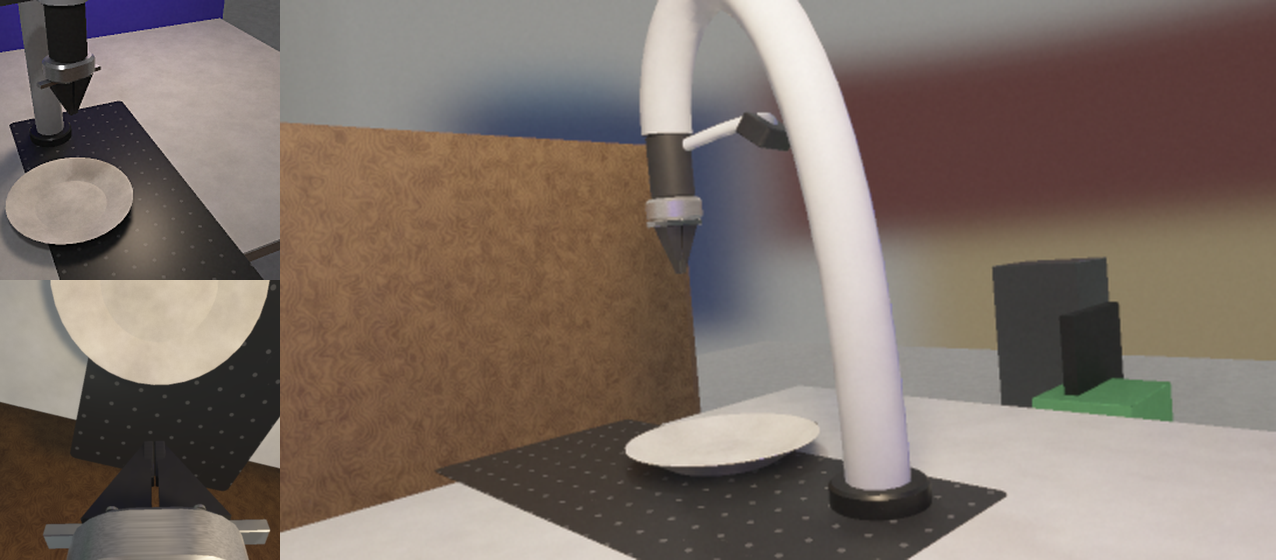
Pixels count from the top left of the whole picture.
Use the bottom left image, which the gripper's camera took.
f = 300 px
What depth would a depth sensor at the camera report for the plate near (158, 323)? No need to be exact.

Roughly 34 centimeters from the viewpoint.

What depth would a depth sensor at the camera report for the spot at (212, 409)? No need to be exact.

Roughly 41 centimeters from the viewpoint.

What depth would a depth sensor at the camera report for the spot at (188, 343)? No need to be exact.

Roughly 35 centimeters from the viewpoint.

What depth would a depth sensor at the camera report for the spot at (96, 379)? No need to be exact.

Roughly 39 centimeters from the viewpoint.

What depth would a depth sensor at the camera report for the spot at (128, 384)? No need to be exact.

Roughly 40 centimeters from the viewpoint.

